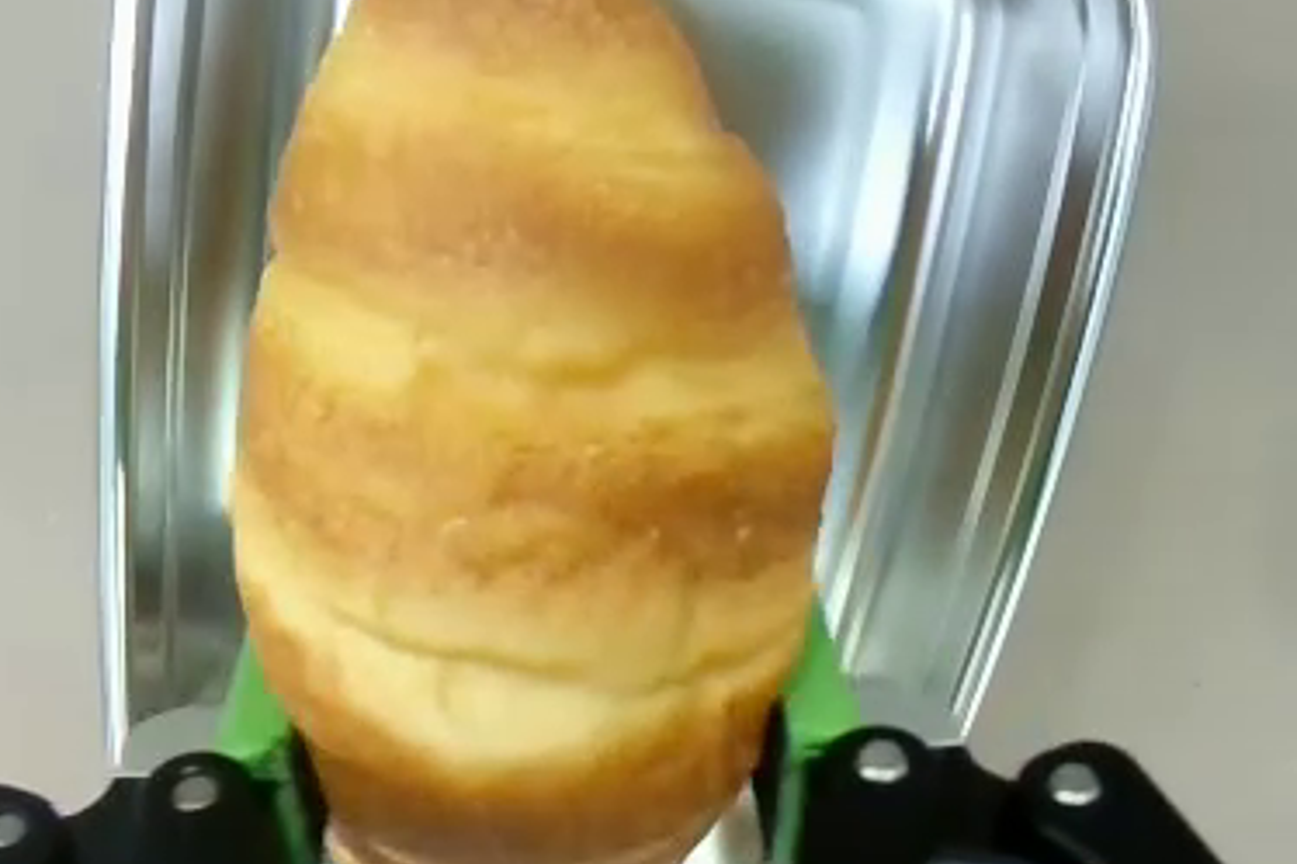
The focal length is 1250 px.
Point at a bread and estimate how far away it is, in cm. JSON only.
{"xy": [528, 425], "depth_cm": 10.0}
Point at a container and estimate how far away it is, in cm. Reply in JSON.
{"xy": [1042, 286], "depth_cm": 15.3}
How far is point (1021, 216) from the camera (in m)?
0.164
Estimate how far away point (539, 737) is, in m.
0.102
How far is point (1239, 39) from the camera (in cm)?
18.1
